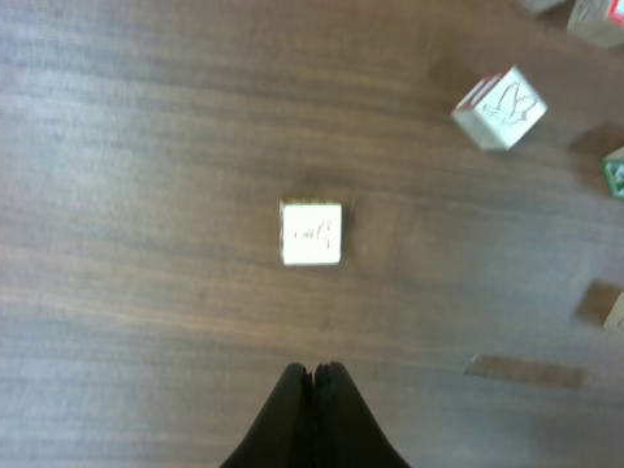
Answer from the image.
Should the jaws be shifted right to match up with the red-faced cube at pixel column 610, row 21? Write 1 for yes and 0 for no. 1
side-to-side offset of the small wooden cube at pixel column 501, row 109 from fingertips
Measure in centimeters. right 9.5 centimetres
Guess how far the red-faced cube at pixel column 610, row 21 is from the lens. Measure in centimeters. approx. 22.4 centimetres
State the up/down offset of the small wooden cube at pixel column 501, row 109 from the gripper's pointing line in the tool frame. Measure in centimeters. up 3.4 centimetres
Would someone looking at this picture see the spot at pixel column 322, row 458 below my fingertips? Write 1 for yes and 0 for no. 1
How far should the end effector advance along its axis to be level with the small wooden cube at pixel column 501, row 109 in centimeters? approx. 15.6 centimetres
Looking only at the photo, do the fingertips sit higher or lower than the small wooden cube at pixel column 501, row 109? lower
